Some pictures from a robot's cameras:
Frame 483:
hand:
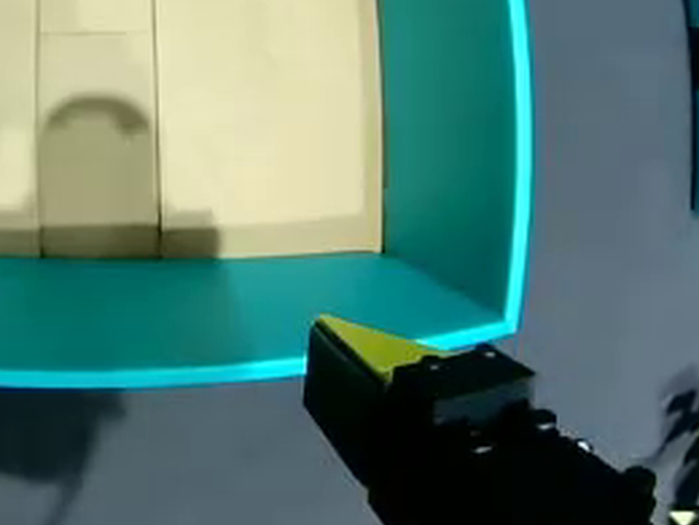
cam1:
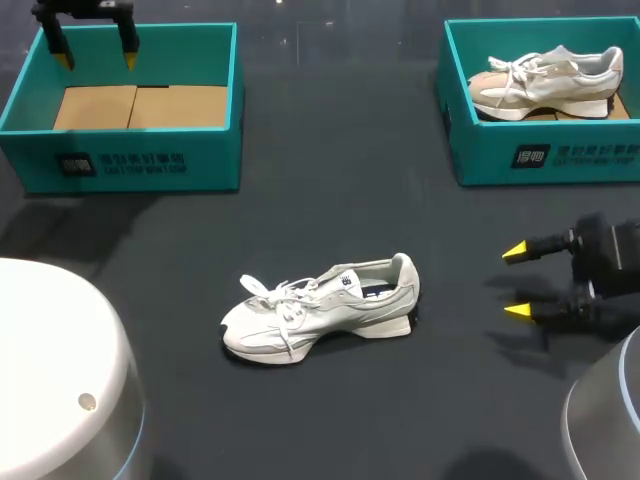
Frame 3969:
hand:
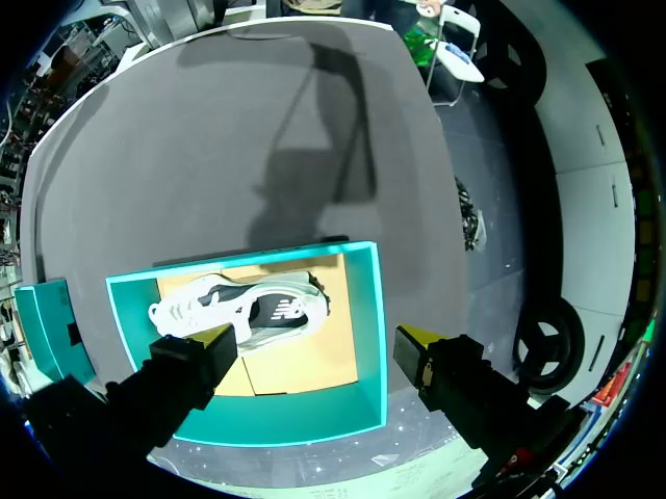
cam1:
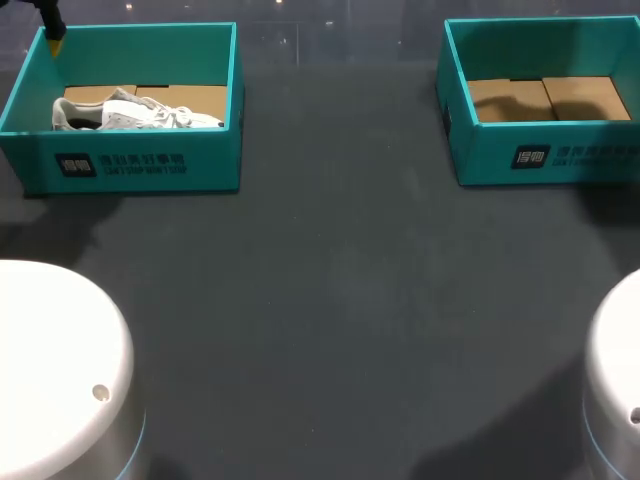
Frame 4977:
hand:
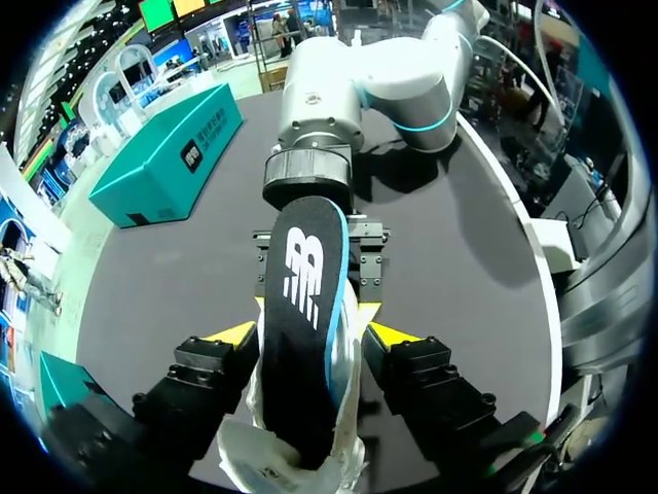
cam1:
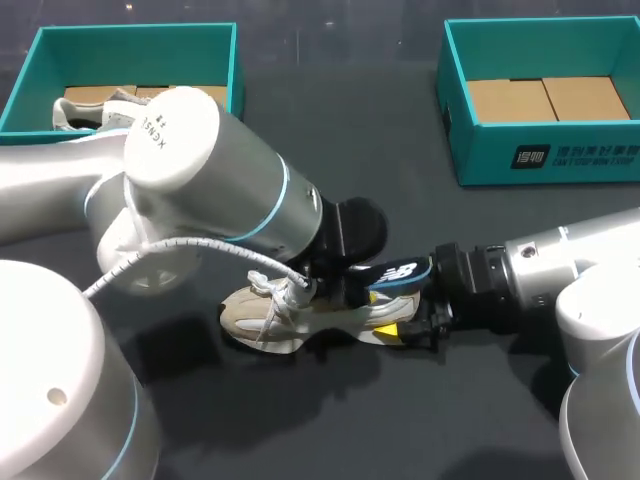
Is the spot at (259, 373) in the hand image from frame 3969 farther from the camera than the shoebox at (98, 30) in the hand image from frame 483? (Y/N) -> Y
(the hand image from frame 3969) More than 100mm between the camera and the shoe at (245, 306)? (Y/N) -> Y
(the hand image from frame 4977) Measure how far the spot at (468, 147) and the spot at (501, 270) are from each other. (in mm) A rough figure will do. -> 301mm
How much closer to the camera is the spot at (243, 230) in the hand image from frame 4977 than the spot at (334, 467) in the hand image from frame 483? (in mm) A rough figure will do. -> 100mm
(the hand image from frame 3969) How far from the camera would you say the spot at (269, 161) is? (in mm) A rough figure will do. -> 357mm
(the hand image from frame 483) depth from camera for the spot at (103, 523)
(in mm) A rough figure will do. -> 362mm
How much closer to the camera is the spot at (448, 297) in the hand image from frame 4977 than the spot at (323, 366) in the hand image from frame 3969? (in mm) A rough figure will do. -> 149mm
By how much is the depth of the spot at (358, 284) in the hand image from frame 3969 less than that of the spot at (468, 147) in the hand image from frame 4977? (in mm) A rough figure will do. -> 55mm
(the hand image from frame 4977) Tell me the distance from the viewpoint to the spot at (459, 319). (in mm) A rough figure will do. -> 212mm
